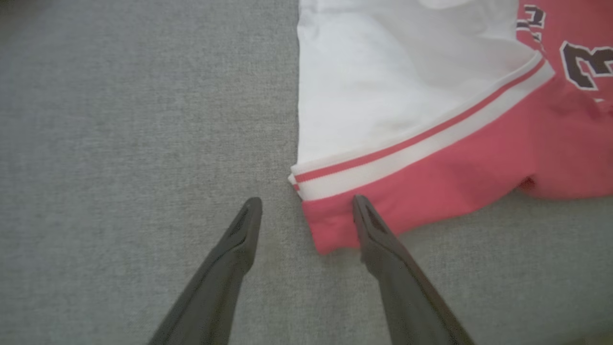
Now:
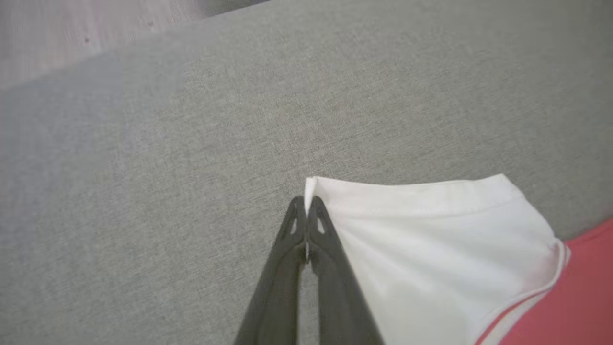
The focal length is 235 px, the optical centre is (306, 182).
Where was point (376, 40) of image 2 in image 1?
out of view
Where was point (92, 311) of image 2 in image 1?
out of view
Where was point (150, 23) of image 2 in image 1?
out of view
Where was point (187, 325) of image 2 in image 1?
out of view
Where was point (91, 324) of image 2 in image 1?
out of view
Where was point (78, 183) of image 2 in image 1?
out of view
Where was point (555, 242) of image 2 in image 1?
out of view
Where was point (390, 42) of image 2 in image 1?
out of view
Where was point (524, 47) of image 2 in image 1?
out of view
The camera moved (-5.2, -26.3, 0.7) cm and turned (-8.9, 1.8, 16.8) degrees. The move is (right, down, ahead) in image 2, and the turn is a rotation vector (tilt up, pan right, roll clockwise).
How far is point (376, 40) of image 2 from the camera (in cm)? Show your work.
Match in image 1: out of view, so can't triangulate
Estimated depth ~ 17.1 cm
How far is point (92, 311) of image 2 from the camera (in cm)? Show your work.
Match in image 1: out of view, so can't triangulate
Estimated depth ~ 12.3 cm
